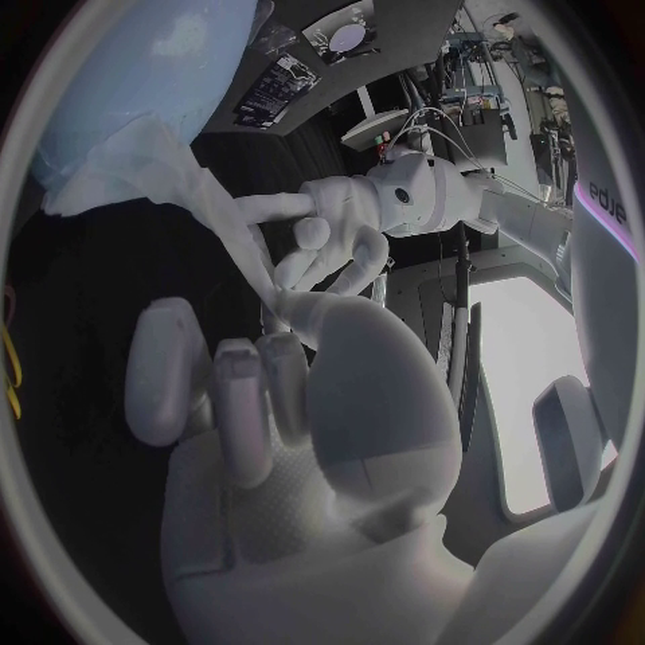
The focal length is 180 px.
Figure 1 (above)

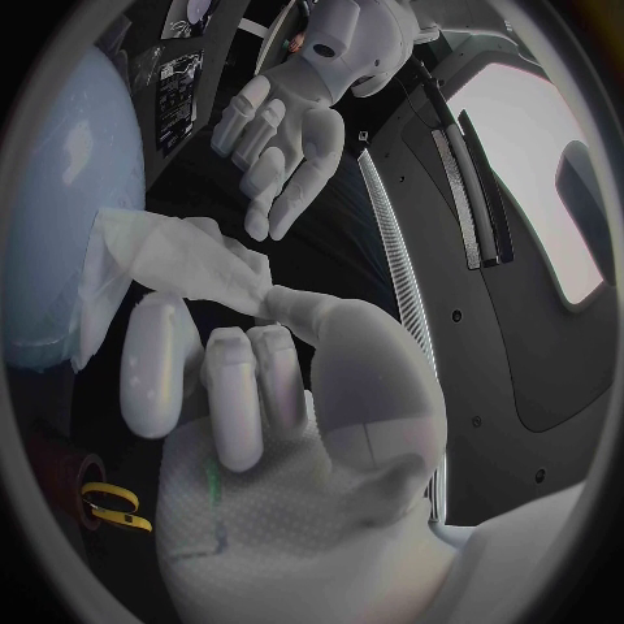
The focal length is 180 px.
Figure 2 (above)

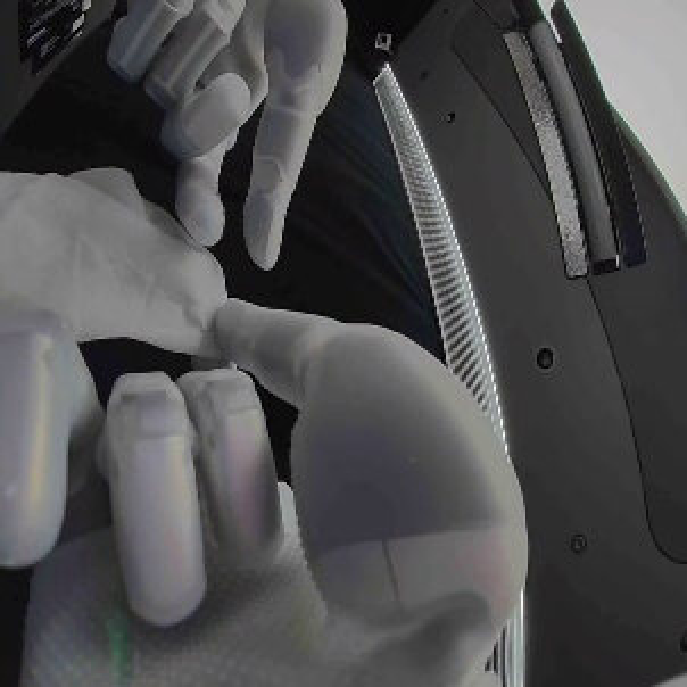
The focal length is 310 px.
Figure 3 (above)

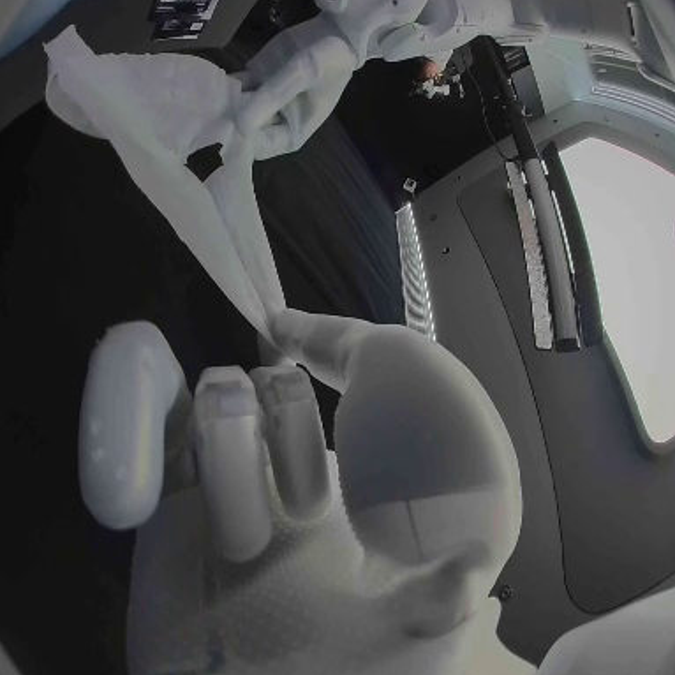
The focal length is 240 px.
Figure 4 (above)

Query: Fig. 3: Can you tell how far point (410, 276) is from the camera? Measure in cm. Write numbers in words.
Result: One hundred fifty-three centimetres.
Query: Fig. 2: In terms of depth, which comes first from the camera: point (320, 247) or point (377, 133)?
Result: Point (320, 247).
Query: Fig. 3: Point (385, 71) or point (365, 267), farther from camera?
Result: Point (385, 71).
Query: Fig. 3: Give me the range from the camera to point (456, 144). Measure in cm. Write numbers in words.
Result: One hundred seventy-seven centimetres.
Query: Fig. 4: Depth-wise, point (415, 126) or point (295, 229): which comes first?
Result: Point (295, 229).
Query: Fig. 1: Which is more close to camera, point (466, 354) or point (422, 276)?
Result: Point (466, 354).
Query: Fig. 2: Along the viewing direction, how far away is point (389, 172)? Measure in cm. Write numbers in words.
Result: One hundred eighty centimetres.
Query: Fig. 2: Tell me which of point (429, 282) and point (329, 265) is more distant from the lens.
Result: Point (429, 282).
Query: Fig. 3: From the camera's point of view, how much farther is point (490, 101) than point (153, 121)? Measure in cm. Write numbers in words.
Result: Ninety centimetres.
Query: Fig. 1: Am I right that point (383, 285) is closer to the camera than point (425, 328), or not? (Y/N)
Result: N.
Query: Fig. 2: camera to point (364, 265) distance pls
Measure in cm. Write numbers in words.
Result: One hundred thirty centimetres.
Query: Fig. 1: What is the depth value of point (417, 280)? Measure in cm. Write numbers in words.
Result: Two hundred forty-four centimetres.
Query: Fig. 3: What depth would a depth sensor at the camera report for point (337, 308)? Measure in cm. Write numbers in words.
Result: One hundred five centimetres.
